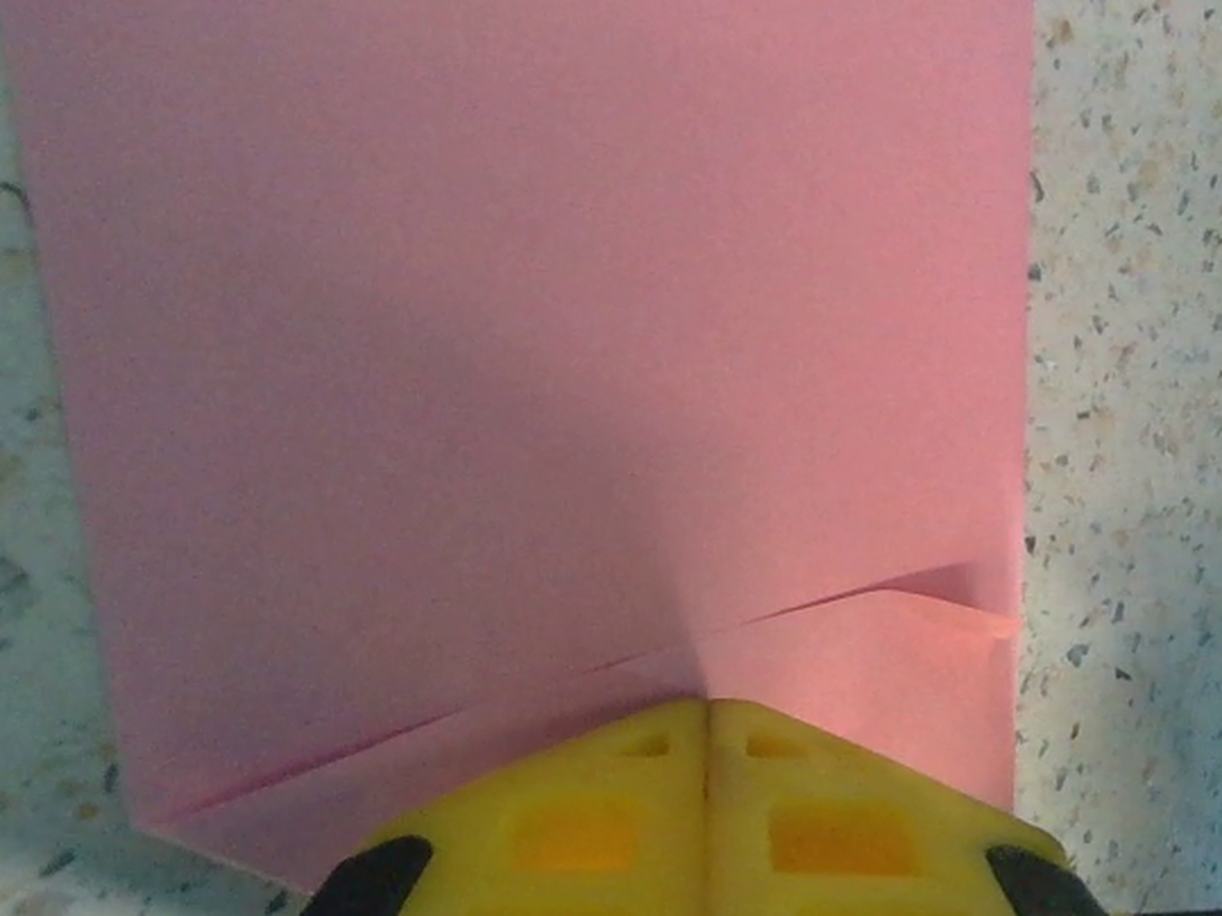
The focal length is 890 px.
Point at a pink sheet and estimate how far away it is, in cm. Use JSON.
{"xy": [533, 255], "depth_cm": 7.9}
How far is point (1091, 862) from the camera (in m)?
0.133
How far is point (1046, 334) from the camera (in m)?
0.113
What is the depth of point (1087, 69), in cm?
11.1
